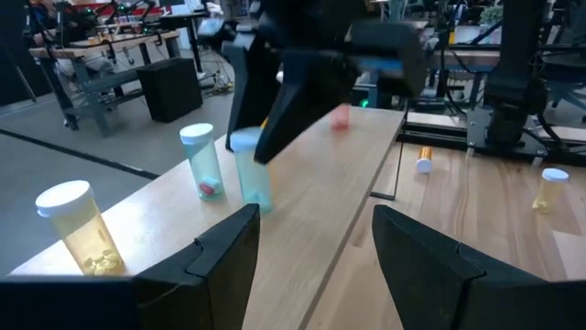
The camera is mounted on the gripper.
[request] Which way should the wrist shift in the image, right or left, to go from hovering above the yellow bottle at <79, 228> to hovering above the like bottle at <203, 160>?
[reply] right
[request] Is the list [the yellow bottle at <79, 228>, the like bottle at <203, 160>] already sorted by image x from largest to smallest, with x growing rightward?
[reply] no
